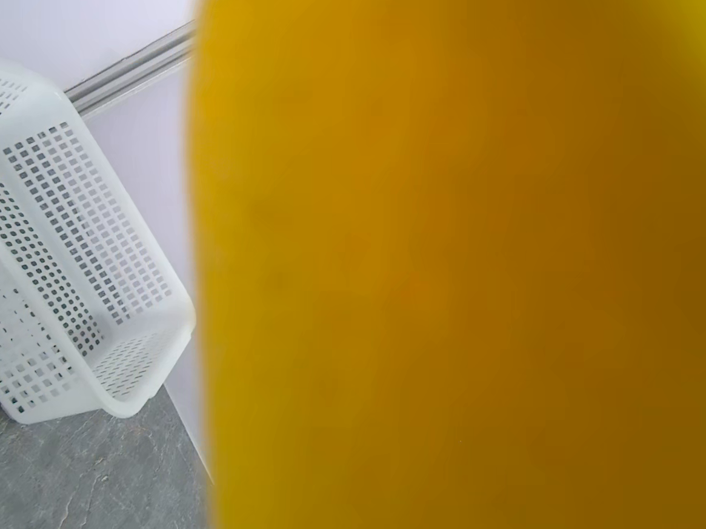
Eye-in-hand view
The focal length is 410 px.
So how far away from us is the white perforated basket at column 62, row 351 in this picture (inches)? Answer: 13.1 inches
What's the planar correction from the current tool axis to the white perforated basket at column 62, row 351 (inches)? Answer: left: 9.4 inches / down: 5.4 inches
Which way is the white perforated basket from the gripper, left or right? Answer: left
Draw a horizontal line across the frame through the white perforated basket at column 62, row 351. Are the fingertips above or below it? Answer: below
